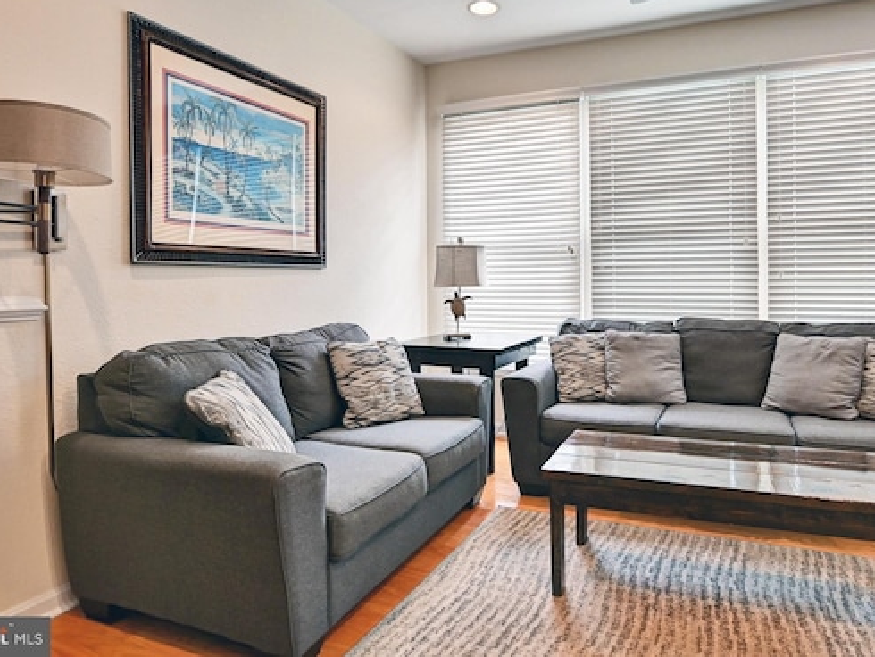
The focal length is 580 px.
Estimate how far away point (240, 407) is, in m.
1.967
